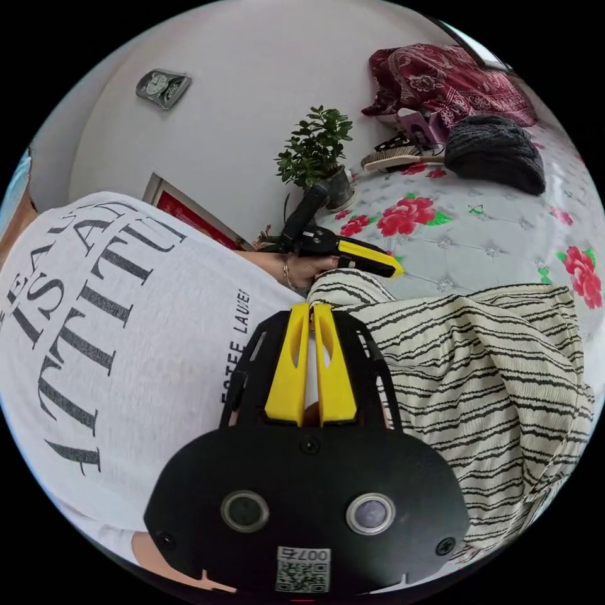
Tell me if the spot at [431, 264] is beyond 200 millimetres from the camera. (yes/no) yes
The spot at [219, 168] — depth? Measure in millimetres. The distance from the camera to the spot at [219, 168] is 1160 millimetres.
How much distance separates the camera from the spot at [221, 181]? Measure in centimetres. The distance between the lens and the spot at [221, 181] is 127.7 centimetres.
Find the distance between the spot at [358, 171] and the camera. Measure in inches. The depth of the spot at [358, 171] is 42.2 inches.
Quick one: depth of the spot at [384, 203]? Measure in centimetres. In camera coordinates, the spot at [384, 203] has a depth of 65.0 centimetres.
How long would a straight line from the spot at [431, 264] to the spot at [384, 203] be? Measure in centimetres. The spot at [431, 264] and the spot at [384, 203] sit about 44.9 centimetres from each other.
